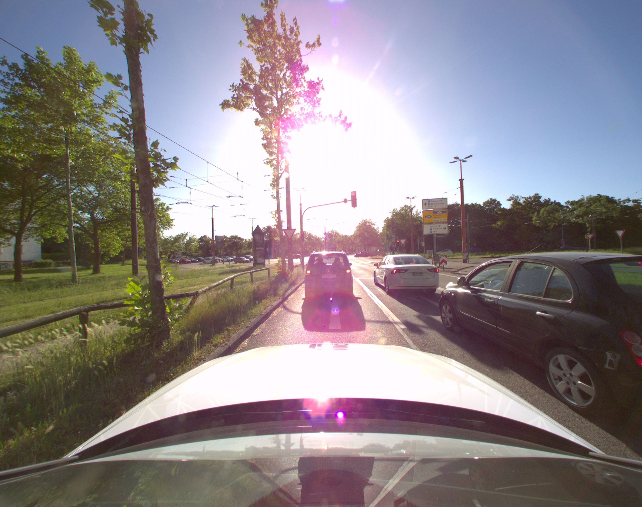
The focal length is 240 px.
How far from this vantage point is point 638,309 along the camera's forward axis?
2064mm

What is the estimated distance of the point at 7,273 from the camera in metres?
26.7

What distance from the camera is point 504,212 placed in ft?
205

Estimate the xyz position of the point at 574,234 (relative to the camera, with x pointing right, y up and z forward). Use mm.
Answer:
(57294, 3941, 55399)

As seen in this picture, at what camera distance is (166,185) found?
3.95 m

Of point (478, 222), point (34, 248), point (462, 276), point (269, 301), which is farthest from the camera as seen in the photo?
point (478, 222)

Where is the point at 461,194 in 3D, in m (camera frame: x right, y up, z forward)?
(16.49, 6.91, 29.09)

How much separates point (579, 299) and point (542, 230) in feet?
252

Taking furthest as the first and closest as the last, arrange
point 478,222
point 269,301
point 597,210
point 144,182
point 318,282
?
point 478,222, point 597,210, point 318,282, point 269,301, point 144,182

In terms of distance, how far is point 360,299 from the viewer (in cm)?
787

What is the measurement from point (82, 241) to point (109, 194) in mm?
21659

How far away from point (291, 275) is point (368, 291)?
5.83 metres

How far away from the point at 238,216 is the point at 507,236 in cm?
6792

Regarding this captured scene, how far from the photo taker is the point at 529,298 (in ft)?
9.50

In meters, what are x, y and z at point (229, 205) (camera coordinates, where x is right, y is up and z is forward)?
(-9.07, 4.35, 22.70)

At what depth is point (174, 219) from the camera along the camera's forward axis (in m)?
31.5

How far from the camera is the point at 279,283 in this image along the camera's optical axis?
9.97m

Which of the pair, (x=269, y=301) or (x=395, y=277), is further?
(x=395, y=277)

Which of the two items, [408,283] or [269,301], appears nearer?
[269,301]

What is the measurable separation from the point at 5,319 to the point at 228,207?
19028 millimetres

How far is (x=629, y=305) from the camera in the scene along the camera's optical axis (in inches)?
82.3

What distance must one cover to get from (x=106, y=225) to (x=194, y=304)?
124 ft
